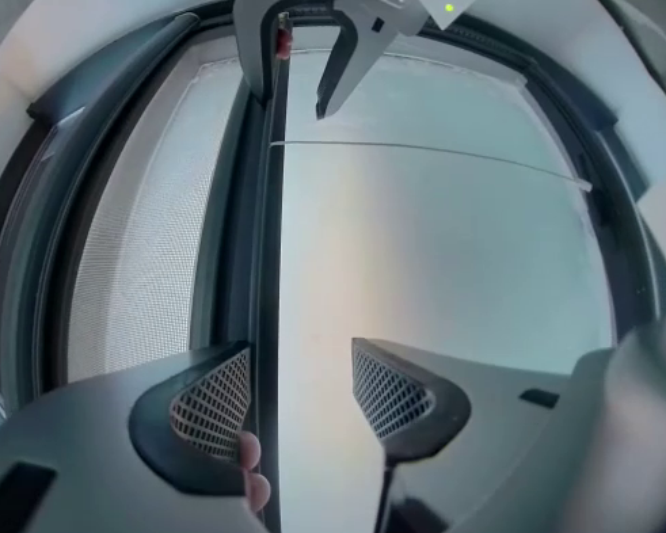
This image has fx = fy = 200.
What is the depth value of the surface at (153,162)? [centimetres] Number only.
18.9
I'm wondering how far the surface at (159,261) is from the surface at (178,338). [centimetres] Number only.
8.4
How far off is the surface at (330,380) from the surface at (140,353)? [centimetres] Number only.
18.7
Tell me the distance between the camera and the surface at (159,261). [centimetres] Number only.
16.8
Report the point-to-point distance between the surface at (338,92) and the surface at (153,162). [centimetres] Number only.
25.2
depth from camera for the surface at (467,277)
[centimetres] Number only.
19.9
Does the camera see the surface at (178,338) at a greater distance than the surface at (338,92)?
yes
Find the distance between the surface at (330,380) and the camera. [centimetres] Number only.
16.6
